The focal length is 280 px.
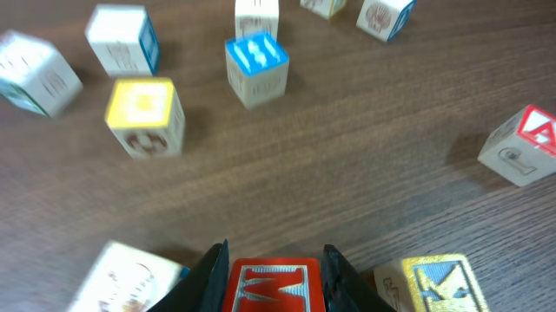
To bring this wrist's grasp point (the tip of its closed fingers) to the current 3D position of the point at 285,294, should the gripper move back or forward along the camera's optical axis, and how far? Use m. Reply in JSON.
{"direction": "back", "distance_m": 0.019}

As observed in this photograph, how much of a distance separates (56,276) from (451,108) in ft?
0.85

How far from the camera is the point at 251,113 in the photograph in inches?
7.45

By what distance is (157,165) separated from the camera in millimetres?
165

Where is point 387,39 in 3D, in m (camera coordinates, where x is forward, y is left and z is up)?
(0.232, -0.092, 0.096)

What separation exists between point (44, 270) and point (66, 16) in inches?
7.81

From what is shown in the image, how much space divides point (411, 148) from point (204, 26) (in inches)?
7.28

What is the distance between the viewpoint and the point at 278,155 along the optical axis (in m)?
0.17

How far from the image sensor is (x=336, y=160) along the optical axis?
175 mm

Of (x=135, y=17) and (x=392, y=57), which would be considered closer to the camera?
(x=135, y=17)

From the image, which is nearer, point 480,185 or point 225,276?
point 225,276

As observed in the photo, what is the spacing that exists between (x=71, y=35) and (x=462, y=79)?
30.6cm

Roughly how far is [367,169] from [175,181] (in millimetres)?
114

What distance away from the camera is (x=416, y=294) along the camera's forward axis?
0.361 ft

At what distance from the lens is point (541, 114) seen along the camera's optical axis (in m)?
0.16

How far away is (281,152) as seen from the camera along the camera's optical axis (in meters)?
0.18

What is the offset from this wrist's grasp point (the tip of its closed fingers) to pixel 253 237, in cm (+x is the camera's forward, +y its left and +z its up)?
(5.3, 1.1, -0.9)

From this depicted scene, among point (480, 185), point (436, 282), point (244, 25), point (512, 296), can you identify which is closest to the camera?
point (436, 282)

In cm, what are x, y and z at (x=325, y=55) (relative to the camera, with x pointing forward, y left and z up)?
(22.3, -4.0, 8.0)

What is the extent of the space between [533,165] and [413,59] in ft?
0.37

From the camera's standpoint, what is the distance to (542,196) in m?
0.17

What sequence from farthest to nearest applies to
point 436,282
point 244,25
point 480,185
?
1. point 244,25
2. point 480,185
3. point 436,282

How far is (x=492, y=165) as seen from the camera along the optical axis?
0.18m

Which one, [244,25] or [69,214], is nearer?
[69,214]

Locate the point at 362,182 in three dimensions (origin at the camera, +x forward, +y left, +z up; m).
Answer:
(0.168, -0.052, -0.016)

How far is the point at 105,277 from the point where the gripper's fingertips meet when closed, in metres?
0.07

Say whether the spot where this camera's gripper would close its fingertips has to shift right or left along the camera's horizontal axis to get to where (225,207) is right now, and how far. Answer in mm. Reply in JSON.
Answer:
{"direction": "left", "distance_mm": 27}
